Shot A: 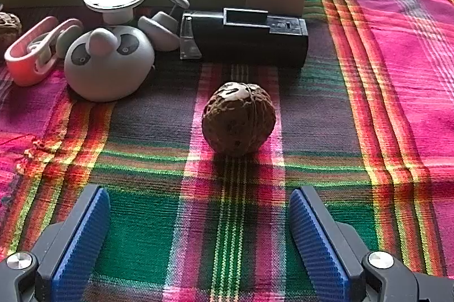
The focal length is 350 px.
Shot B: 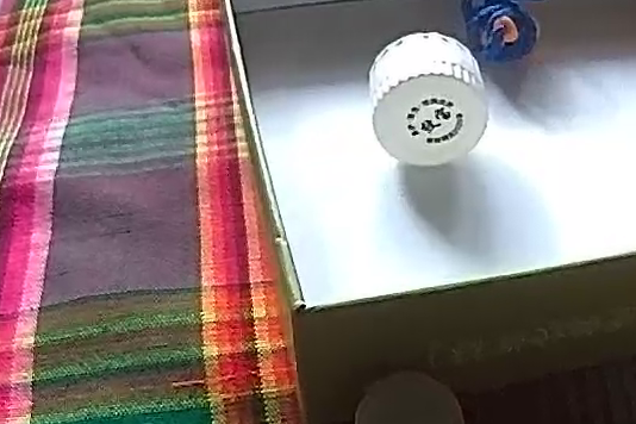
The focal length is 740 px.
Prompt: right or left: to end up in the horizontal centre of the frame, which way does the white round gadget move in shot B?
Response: left

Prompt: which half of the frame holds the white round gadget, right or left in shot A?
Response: left

